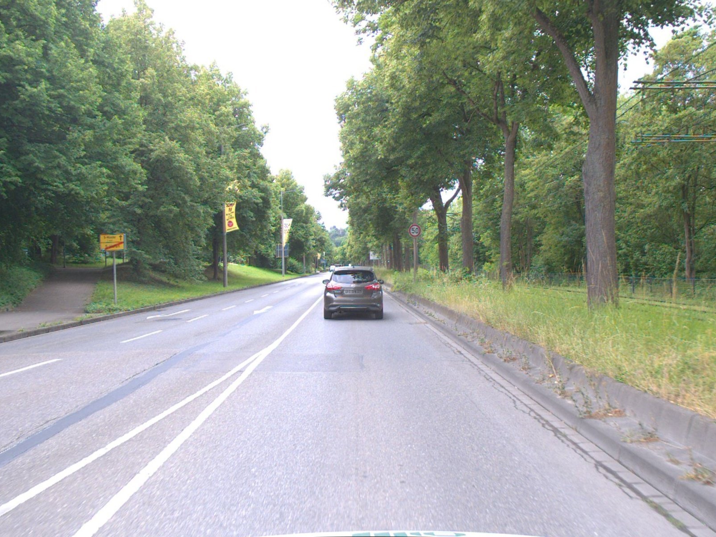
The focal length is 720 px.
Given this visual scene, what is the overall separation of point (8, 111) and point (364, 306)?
14.5 m

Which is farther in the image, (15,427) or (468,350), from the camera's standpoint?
(468,350)

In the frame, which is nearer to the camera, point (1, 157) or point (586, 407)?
point (586, 407)

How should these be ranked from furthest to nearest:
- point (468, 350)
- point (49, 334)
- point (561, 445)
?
point (49, 334) → point (468, 350) → point (561, 445)

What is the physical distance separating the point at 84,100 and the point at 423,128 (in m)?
15.1

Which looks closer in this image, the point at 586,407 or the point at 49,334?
the point at 586,407

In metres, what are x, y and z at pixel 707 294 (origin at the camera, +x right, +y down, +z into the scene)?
(16.22, 1.14, 33.25)

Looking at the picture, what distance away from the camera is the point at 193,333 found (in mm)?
17103

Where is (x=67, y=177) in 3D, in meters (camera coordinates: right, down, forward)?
(-11.14, -3.33, 27.88)

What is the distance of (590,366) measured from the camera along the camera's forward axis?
8199 mm

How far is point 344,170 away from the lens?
39.1 meters

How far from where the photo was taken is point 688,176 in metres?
36.4

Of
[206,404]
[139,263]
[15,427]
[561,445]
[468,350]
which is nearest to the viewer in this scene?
[561,445]

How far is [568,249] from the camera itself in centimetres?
5859

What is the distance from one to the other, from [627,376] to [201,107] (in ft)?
146

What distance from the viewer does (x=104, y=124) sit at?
2917 cm

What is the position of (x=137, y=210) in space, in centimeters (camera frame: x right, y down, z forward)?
(-1206, -299, 3964)

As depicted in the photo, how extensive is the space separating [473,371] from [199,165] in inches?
1332

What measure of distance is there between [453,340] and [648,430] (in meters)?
9.23

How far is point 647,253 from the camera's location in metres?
44.4

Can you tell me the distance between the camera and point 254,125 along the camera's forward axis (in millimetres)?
63496

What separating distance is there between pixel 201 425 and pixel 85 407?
5.50 feet

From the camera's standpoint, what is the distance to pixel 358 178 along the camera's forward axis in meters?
34.2
